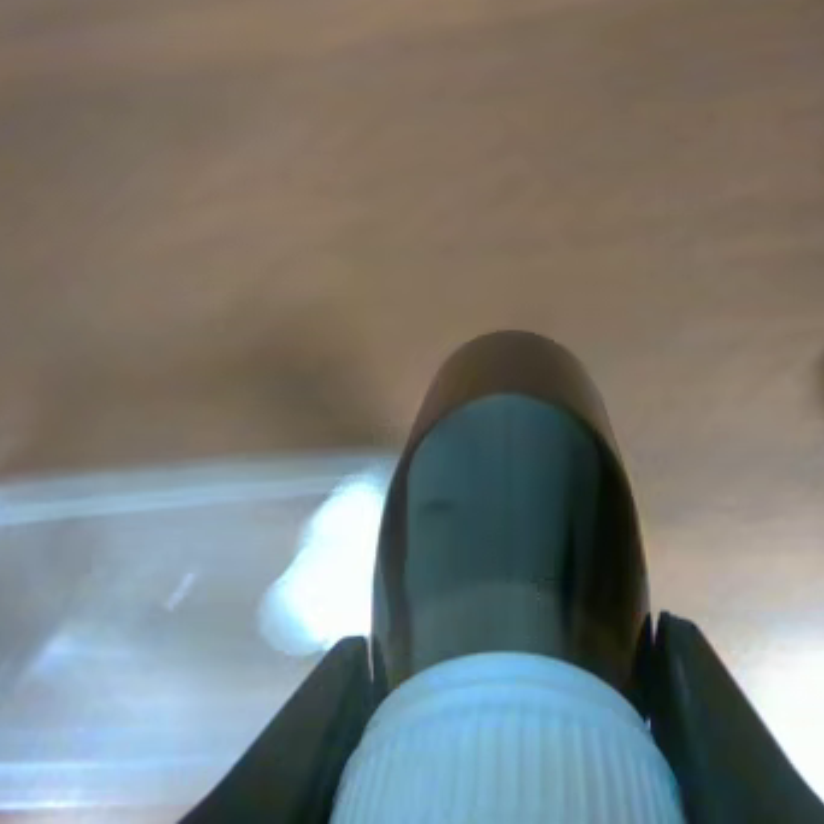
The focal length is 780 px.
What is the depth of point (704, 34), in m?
0.408
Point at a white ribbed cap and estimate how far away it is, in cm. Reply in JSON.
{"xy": [507, 740], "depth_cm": 6.7}
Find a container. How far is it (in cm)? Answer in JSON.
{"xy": [39, 642], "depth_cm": 45.3}
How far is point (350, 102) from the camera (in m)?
0.432
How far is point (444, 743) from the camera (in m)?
0.067
